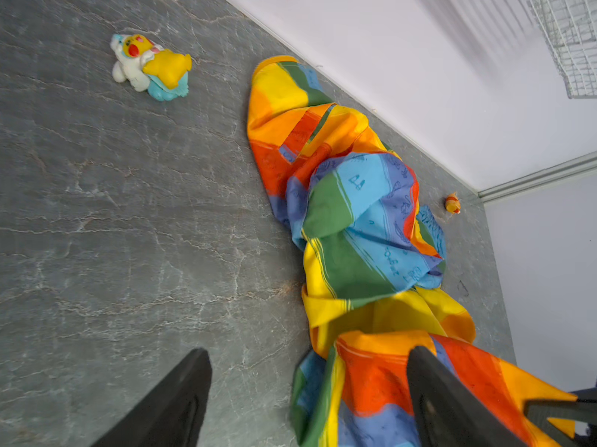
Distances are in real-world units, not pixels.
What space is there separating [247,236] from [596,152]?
2.905 ft

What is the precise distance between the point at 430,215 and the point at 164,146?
489mm

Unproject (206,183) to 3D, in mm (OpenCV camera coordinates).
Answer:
(-100, -41, 275)

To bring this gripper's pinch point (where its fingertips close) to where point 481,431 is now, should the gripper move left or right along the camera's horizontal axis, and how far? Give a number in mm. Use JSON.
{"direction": "right", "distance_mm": 46}

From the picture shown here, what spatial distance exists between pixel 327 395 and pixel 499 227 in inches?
30.63

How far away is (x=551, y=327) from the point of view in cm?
60.6

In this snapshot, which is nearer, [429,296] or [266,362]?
[266,362]

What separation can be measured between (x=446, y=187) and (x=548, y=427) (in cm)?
53.7

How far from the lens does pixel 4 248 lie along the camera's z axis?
179mm

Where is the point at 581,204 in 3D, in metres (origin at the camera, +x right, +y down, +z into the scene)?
(0.724, -0.045, 0.628)

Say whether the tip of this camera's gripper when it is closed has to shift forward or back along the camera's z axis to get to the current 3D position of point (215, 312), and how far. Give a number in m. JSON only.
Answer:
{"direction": "forward", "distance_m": 0.152}

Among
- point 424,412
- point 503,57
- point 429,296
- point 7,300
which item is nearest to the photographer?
point 424,412

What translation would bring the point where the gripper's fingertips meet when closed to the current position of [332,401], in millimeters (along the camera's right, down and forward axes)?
(30, 101, 134)

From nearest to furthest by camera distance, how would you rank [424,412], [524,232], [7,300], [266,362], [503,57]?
[424,412] → [7,300] → [266,362] → [503,57] → [524,232]

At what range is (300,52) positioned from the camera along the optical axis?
0.438 meters

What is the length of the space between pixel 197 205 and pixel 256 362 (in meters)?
0.162

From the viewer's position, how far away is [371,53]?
456 mm

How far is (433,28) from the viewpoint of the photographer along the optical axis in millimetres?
410

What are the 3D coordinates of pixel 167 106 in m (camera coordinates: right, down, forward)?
(-0.141, -0.118, 0.271)

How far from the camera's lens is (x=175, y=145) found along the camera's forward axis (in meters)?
0.266

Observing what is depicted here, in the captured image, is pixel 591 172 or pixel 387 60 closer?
pixel 387 60

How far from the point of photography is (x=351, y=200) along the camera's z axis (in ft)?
0.844

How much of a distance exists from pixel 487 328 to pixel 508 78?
0.501 metres

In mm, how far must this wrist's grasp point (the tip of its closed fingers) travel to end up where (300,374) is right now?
214

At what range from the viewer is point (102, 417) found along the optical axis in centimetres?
18.6

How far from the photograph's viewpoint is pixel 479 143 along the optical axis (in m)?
0.619

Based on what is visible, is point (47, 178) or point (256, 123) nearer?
point (47, 178)
